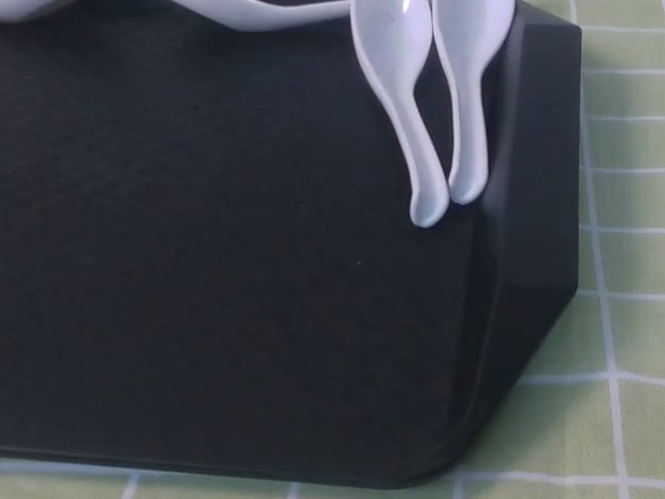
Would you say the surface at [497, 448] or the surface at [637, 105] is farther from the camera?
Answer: The surface at [637, 105] lies farther out.
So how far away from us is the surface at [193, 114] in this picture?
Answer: It's 45.3 cm away.
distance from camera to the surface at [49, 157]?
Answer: It's 43.4 cm away.
